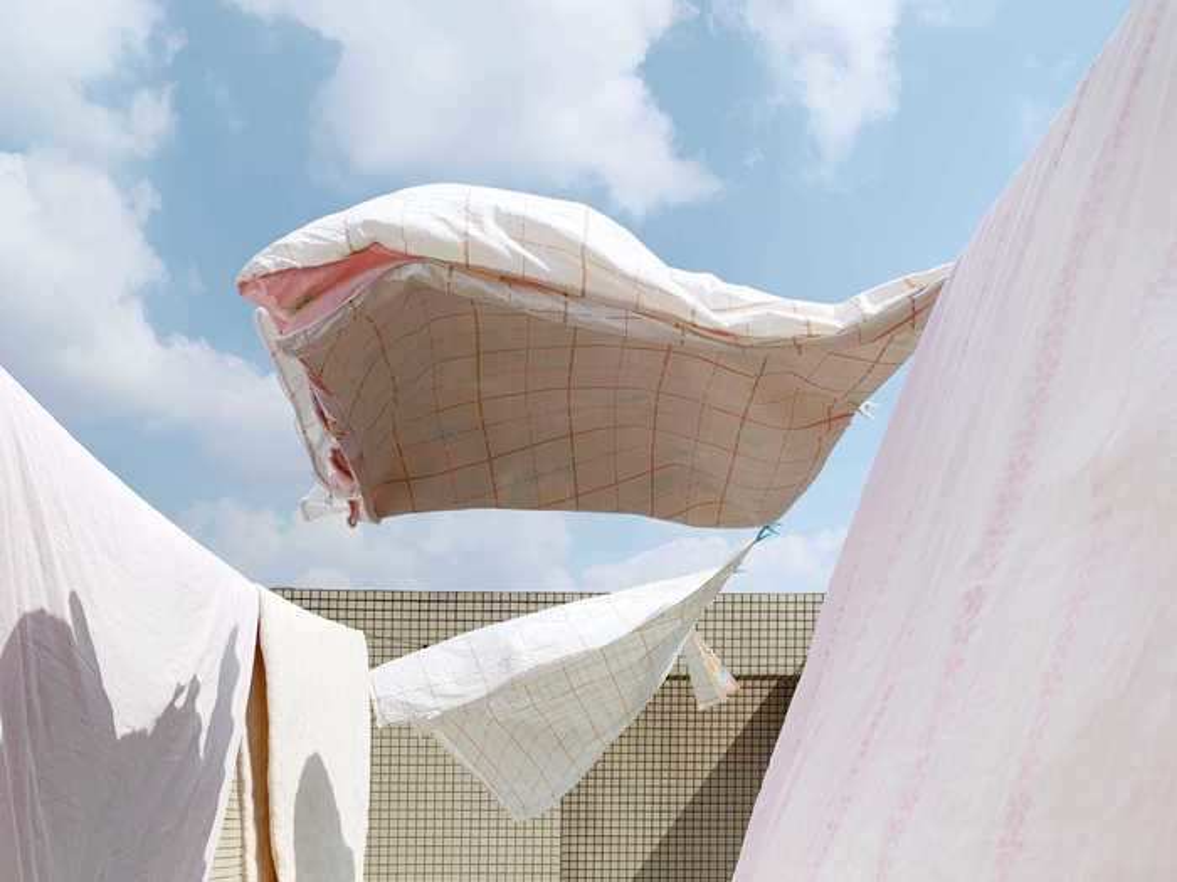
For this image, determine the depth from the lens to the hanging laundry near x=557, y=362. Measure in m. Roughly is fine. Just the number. 4.2
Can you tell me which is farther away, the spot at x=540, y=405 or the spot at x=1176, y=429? spot at x=540, y=405
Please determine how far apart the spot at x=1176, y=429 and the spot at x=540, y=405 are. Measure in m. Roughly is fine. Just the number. 1.5
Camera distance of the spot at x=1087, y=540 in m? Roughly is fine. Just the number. 3.3
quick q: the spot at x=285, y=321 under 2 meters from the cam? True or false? false
